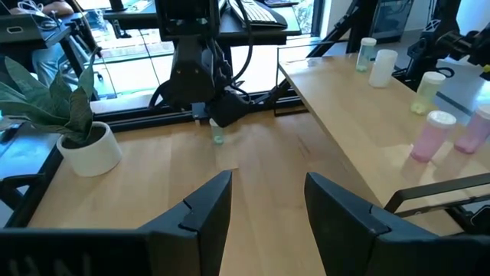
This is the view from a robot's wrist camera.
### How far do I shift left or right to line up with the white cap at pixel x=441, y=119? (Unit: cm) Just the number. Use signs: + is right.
20.8

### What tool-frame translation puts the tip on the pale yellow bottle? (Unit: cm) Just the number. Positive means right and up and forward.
(25.4, 1.8, 26.3)

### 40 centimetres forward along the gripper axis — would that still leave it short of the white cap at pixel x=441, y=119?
Nope.

